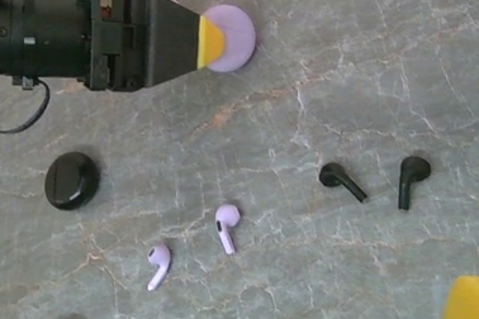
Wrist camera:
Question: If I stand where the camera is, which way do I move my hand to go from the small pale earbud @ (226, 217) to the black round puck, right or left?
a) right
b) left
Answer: b

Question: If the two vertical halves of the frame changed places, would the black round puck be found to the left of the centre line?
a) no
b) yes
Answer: a

